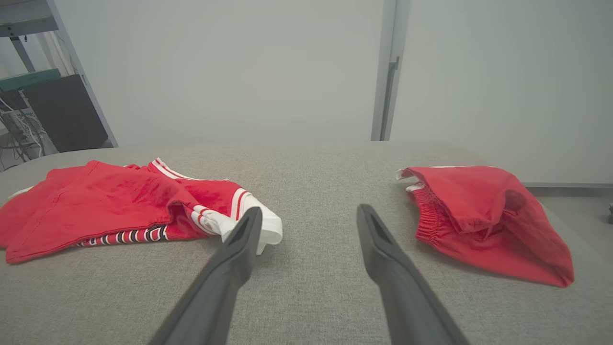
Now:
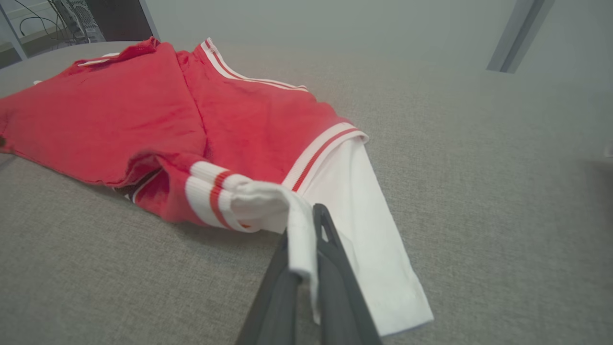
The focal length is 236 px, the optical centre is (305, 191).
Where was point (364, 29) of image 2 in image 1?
[284, 121]
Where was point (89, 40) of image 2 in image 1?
[39, 146]
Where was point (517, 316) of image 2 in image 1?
[348, 253]
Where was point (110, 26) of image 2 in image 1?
[59, 132]
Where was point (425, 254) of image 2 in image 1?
[308, 238]
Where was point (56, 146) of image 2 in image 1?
[84, 226]
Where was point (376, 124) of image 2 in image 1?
[285, 184]
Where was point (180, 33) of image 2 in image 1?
[135, 135]
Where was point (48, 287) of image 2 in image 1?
[103, 300]
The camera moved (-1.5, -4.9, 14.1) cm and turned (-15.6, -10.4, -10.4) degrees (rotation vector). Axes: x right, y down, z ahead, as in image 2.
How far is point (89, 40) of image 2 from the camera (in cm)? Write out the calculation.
In image 1: (39, 146)
Lens distortion: too large to triangulate
Depth ≈ 118.1 cm
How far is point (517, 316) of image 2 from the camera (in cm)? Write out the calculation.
In image 1: (348, 253)
Lens distortion: too large to triangulate
Depth ≈ 10.4 cm
